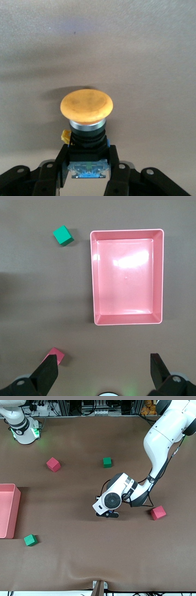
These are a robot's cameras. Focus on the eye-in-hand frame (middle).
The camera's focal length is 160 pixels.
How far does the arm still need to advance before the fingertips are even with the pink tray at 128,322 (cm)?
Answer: 41.3
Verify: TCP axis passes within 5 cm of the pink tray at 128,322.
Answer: nope
